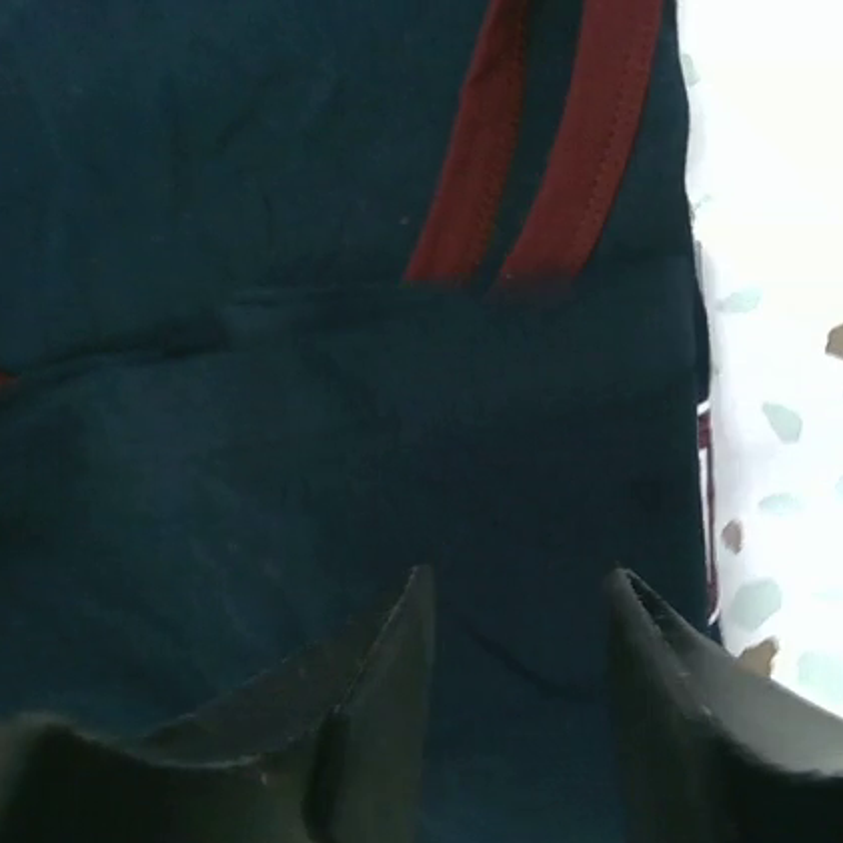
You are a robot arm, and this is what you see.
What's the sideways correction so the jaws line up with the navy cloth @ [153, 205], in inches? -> Left by 3.8 in
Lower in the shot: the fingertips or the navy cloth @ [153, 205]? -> The fingertips
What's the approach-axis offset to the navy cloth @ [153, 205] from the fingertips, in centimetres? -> Around 11.0 cm
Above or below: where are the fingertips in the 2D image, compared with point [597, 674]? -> Above
